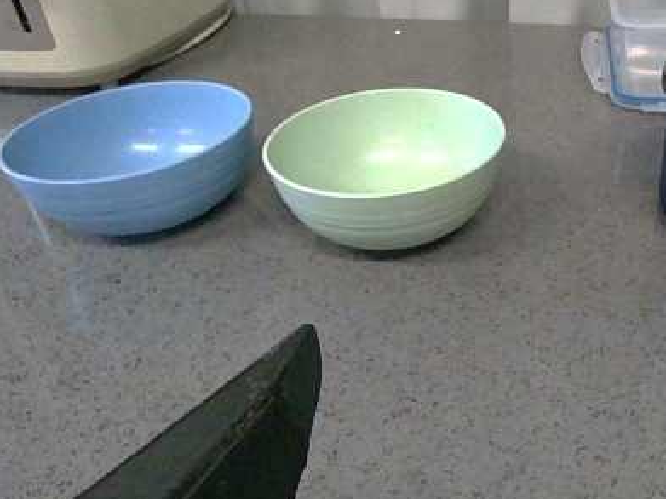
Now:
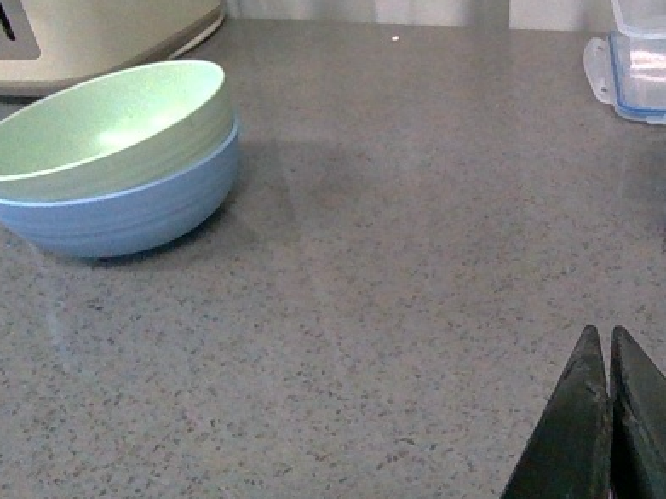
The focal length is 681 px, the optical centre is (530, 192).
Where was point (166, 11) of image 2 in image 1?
[174, 5]
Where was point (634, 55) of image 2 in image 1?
[629, 46]
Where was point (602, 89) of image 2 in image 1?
[598, 79]
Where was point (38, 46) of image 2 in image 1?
[53, 39]
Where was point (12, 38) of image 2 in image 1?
[28, 30]
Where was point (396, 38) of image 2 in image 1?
[398, 32]
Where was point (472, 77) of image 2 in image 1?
[473, 69]
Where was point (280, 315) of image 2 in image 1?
[289, 288]
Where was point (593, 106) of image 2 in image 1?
[590, 95]
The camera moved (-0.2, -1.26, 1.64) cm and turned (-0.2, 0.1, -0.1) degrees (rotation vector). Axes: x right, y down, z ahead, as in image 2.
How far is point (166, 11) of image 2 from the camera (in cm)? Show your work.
Same point in image 1: (174, 5)
Lens distortion: small
Without the rotation = (174, 5) rotated by (0.2, -0.1, 0.1) degrees = (172, 2)
Disparity in y = 2 − 11 = -9 px, too small to triangulate
Depth by eye ≈ 61.8 cm
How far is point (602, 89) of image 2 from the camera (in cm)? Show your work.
Same point in image 1: (598, 79)
Lens distortion: small
Without the rotation = (598, 79) rotated by (0.2, -0.1, 0.1) degrees = (597, 77)
Disparity in y = 77 − 89 = -12 px
Pixels from centre = 77 − 192 = -115 px
Depth = (focal length × move down − pixels from centre × move ahead) / disparity = (681 × (-1.26) − (-115) × 1.64) / (-12) = (-858.06 − (-188.6)) / (-12) = -669.46 / (-12) = 55.8 cm
